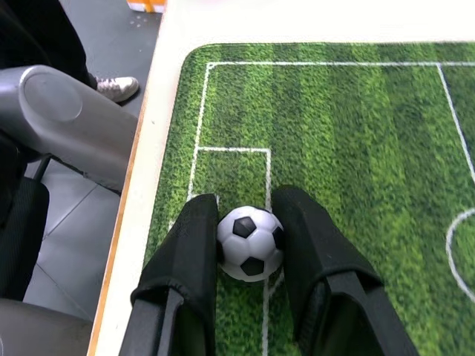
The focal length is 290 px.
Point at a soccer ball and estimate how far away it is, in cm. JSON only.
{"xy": [251, 243], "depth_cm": 7.7}
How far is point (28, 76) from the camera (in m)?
0.285
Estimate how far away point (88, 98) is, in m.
0.330
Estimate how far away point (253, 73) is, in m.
0.130
